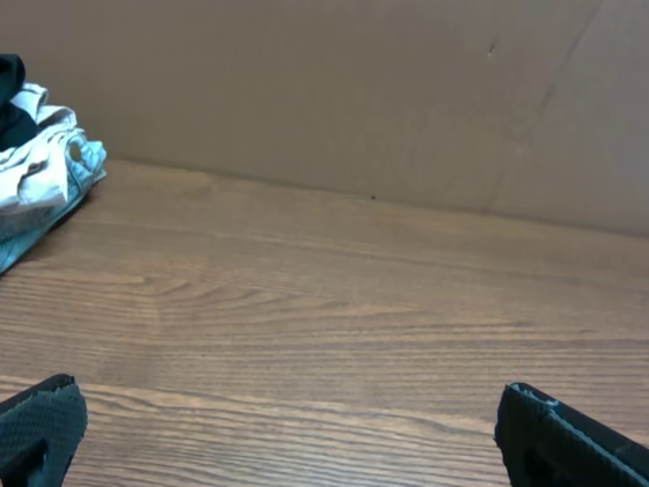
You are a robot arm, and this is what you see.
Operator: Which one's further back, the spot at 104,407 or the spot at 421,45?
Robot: spot at 421,45
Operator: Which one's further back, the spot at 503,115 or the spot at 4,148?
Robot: spot at 503,115
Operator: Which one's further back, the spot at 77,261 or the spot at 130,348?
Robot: spot at 77,261
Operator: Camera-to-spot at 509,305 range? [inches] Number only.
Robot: 18.5
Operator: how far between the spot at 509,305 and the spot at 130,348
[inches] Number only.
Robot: 14.5
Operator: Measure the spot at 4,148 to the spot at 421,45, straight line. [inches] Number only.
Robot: 17.6
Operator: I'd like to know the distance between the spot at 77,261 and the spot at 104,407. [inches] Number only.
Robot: 6.5
